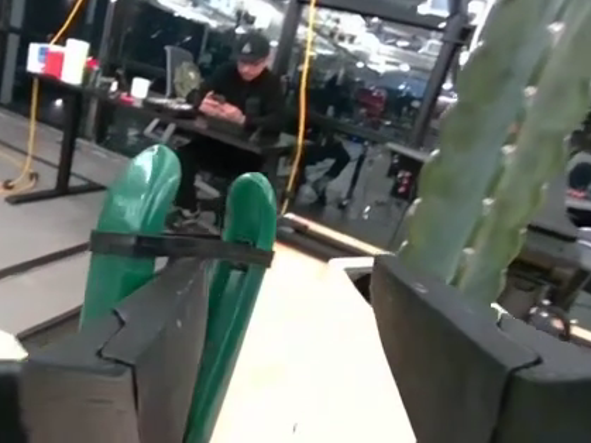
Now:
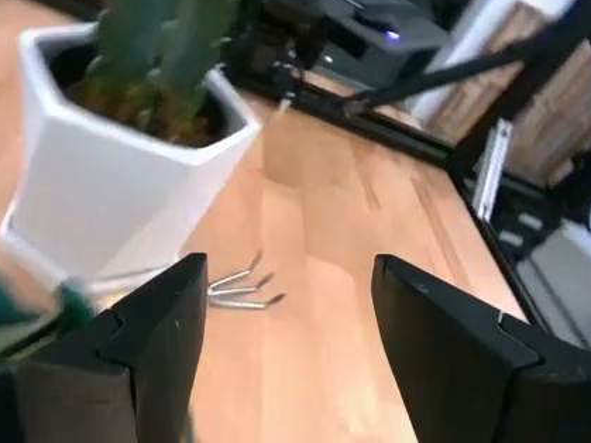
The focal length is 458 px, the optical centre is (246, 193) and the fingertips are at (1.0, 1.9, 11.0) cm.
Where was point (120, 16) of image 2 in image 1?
[419, 247]
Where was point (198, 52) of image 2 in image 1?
[486, 279]
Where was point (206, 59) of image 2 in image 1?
[494, 287]
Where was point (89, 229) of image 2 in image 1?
out of view
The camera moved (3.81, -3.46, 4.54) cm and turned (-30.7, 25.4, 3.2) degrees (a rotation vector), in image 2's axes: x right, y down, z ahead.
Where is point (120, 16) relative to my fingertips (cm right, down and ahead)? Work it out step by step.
Match in image 1: (419, 247)
Lens distortion: small
Corrected for the turn = (419, 247) rotated by (30.7, -25.4, -3.2) degrees = (205, -15)
Shift in x = 205 − 120 = 85 px
Pixels from centre = 205 − 246 = -41 px
Depth = (focal length × move right − pixels from centre × move ahead) ÷ shift = (458 × 3.81 − (-41) × 4.54) ÷ 85 = (1744.98 − (-186.14)) ÷ 85 = 1931.12 ÷ 85 = 22.7 cm
Right of the camera = (x − centre x) × depth ÷ focal length = (120 − 246) × 22.7 ÷ 458 = -6.2 cm
Down from the camera = (y − centre y) × depth ÷ focal length = (16 − 193) × 22.7 ÷ 458 = -8.8 cm
From the fingertips = (right, down, depth) − fingertips = (-6.2, -8.8, 22.7) − (1.0, 1.9, 11.0) = (-7.2, -10.7, 11.7) cm
If I closed now, would that point be between the fingertips? no
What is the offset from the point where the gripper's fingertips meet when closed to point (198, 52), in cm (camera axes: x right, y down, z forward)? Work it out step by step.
Match in image 1: (486, 279)
Lens distortion: small
Corrected for the turn = (486, 279) rotated by (30.7, -25.4, -3.2) degrees = (263, 19)
Shift in x = 263 − 198 = 65 px
Pixels from centre = 263 − 246 = 17 px
Depth = (focal length × move right − pixels from centre × move ahead) ÷ shift = (458 × 3.81 − 17 × 4.54) ÷ 65 = (1744.98 − 77.18) ÷ 65 = 1667.8 ÷ 65 = 25.7 cm
Right of the camera = (x − centre x) × depth ÷ focal length = (198 − 246) × 25.7 ÷ 458 = -2.7 cm
Down from the camera = (y − centre y) × depth ÷ focal length = (52 − 193) × 25.7 ÷ 458 = -7.9 cm
From the fingertips = (right, down, depth) − fingertips = (-2.7, -7.9, 25.7) − (1.0, 1.9, 11.0) = (-3.7, -9.8, 14.7) cm
If I closed now, would that point be between the fingertips? no
